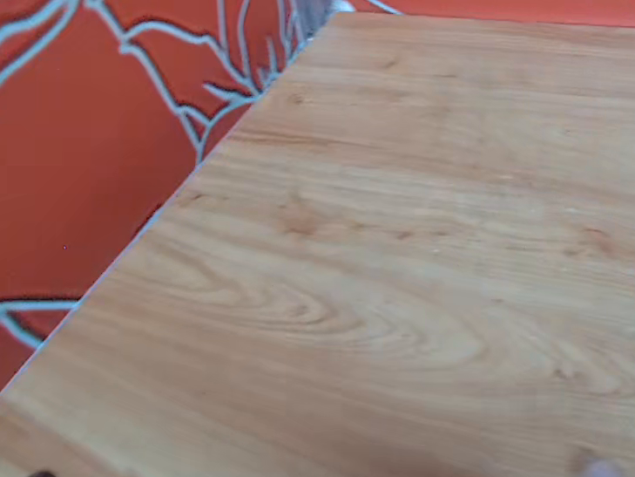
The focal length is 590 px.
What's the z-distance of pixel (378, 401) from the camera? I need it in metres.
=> approximately 0.297 m
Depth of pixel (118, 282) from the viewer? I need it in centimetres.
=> approximately 39.0 cm
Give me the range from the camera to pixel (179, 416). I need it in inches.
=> approximately 12.4 in
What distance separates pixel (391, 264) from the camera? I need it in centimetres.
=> approximately 35.3 cm
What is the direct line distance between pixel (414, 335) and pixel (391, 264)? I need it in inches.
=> approximately 1.9 in
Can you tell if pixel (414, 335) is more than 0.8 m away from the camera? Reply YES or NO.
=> NO
